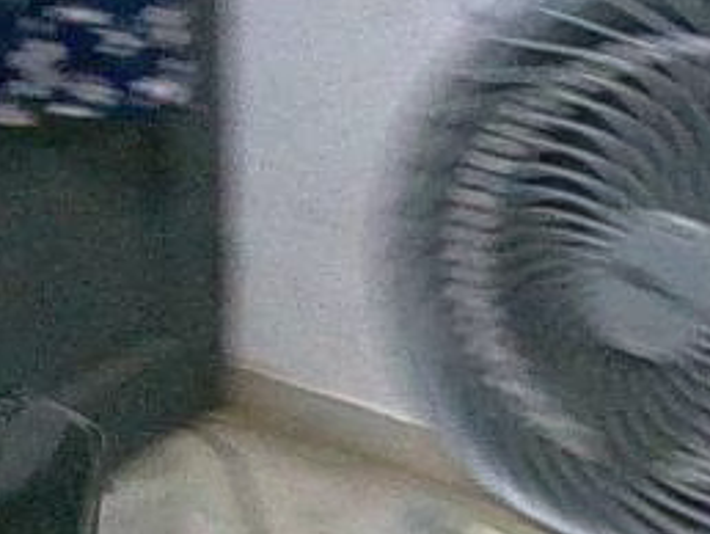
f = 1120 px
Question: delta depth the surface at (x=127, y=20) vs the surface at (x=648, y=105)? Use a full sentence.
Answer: The depth gap between the surface at (x=648, y=105) and the farther surface at (x=127, y=20) is 713 millimeters.

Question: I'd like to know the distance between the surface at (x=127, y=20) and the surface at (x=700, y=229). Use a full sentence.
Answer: distance from the surface at (x=127, y=20) to the surface at (x=700, y=229) is roughly 845 millimeters

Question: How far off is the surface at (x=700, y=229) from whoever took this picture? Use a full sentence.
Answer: From where the picture was taken, the surface at (x=700, y=229) is about 459 millimeters away.

